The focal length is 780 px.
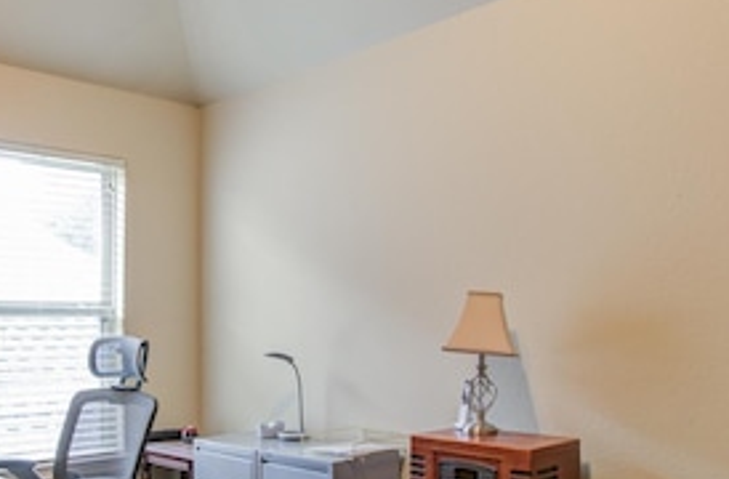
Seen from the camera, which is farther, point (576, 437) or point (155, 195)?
point (155, 195)

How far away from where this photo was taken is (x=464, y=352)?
2.83 metres

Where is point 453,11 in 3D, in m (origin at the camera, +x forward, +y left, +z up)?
(3.19, -0.30, 0.85)

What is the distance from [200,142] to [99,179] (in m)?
0.65

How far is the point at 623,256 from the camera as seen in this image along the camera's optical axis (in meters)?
2.74

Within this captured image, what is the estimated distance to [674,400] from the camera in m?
2.59

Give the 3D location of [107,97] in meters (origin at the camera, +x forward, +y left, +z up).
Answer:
(3.80, 1.28, 0.70)

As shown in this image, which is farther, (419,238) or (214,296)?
(214,296)

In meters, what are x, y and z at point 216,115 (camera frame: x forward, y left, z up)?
(4.15, 0.80, 0.65)

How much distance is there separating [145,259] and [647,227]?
233cm

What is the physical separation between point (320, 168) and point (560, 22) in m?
1.18

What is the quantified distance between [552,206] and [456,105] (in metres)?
0.57

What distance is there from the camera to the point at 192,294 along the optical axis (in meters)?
4.10

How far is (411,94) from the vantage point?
3.32 m

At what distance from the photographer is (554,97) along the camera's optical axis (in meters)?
2.93

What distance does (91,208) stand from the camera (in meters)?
3.72

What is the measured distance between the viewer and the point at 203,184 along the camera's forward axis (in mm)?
4179

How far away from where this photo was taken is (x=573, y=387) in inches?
110

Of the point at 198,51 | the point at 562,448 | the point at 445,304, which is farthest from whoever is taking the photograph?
the point at 198,51

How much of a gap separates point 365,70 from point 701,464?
1971 mm

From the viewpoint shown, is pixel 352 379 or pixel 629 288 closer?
pixel 629 288

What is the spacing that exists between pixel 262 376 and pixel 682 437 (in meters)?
1.91

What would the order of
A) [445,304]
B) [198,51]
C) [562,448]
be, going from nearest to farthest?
[562,448] < [445,304] < [198,51]
